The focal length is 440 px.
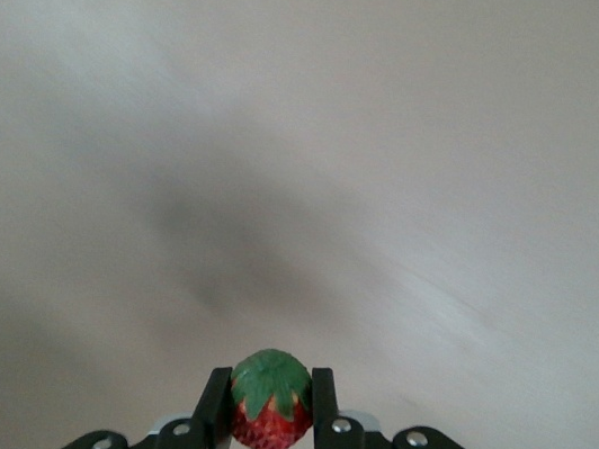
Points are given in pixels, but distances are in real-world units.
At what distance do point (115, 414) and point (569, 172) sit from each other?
31.5cm

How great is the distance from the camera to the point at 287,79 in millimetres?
270

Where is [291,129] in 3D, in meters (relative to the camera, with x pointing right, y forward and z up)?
(-0.005, 0.269, 0.058)

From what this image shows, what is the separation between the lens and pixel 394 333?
10.24 inches

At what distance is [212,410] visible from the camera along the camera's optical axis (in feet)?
0.423

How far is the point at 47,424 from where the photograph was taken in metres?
0.276

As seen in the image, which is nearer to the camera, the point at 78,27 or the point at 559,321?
the point at 559,321

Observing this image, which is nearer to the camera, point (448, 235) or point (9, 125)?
point (448, 235)

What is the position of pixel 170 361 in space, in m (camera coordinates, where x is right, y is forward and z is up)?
(-0.081, 0.271, -0.086)

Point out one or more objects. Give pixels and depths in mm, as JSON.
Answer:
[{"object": "red strawberry", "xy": [268, 413], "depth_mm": 134}]

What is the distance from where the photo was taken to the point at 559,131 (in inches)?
10.01

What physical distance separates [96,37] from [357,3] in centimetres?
16.8

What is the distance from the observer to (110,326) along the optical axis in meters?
0.275

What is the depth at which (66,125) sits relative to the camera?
0.923 ft

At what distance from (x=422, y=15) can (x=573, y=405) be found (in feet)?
0.814

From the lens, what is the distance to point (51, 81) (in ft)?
0.928

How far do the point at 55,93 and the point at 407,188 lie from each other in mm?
232
